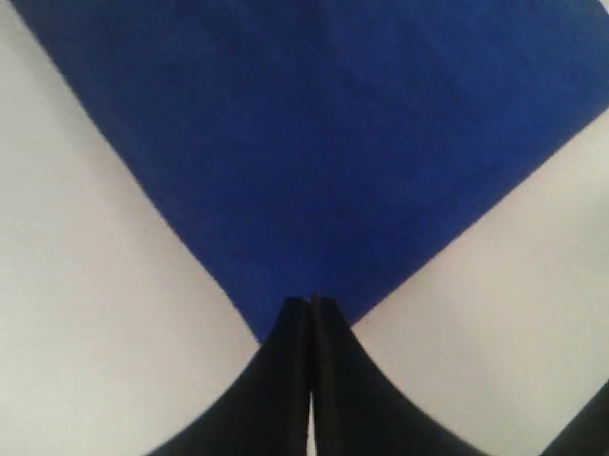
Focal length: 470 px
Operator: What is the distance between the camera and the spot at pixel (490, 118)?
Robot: 11.2 in
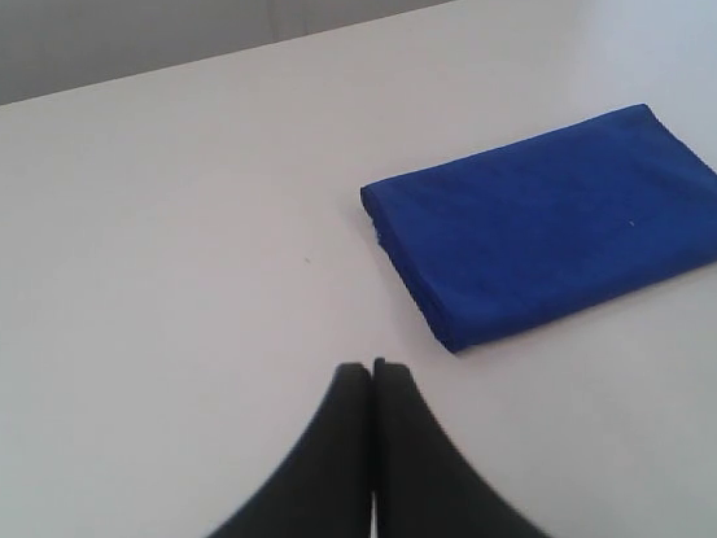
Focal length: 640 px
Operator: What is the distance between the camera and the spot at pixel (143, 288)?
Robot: 20.1 in
